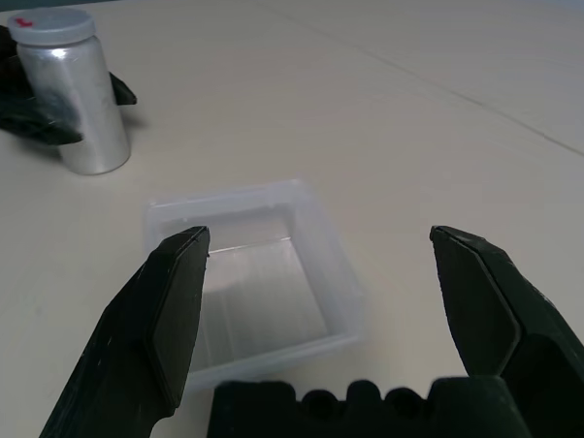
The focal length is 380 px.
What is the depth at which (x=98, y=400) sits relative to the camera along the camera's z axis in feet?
0.211

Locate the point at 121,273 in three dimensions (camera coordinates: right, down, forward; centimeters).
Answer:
(-11.1, 3.6, 24.7)

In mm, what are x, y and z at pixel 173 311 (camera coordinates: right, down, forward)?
(-28, 22, 90)

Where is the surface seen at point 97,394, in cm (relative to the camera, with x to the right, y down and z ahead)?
(-3.3, 3.0, 6.4)

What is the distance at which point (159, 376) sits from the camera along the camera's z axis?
0.264 ft

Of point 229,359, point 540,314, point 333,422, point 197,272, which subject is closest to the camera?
point 333,422

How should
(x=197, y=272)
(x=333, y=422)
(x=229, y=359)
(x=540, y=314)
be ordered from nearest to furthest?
(x=333, y=422) → (x=540, y=314) → (x=197, y=272) → (x=229, y=359)

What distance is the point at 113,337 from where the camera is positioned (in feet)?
0.245

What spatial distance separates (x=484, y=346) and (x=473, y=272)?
18 mm

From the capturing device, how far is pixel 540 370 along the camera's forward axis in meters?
0.074

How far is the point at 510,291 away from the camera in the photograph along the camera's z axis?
8.4 cm

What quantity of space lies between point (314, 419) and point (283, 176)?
28.2 cm

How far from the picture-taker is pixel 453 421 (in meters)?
0.055

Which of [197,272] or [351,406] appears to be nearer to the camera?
[351,406]

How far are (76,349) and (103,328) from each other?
0.160 m

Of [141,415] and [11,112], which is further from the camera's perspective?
[11,112]

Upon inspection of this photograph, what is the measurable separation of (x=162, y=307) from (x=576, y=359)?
81 mm

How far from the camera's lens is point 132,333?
2.97 inches

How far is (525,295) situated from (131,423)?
0.281ft

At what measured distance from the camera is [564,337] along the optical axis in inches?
2.85

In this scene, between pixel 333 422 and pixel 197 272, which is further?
pixel 197 272

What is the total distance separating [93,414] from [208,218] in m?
0.196

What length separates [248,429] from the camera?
55 mm
